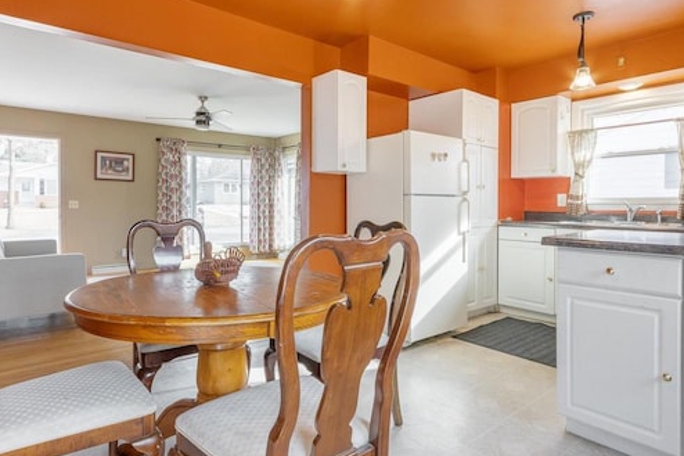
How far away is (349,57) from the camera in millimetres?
3542

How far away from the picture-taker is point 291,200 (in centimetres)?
826

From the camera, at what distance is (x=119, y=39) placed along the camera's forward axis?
8.23ft

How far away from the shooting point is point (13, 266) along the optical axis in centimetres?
331

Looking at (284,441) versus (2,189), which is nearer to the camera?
(284,441)

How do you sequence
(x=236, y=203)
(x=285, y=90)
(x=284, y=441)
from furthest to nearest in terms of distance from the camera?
(x=236, y=203), (x=285, y=90), (x=284, y=441)

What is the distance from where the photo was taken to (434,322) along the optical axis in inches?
130

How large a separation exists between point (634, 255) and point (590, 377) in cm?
56

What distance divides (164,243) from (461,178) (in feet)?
7.66

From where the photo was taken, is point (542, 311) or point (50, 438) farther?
point (542, 311)

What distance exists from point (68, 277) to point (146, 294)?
2.63 m

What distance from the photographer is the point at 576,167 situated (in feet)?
13.5

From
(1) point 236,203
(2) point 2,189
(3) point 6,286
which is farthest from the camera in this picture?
(1) point 236,203

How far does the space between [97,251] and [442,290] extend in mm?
5458

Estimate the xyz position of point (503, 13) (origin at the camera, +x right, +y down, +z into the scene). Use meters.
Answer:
(1.15, -1.53, 3.07)

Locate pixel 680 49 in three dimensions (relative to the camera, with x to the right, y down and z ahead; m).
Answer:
(2.64, -1.40, 3.39)

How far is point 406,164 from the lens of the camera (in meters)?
3.14

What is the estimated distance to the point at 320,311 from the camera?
1.29 meters

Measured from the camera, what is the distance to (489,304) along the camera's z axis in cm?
415

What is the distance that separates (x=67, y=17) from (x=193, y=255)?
18.1 feet

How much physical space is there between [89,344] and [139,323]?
2.52m

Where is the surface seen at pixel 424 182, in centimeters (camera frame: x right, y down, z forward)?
(61, -34, 320)

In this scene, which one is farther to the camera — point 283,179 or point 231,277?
point 283,179
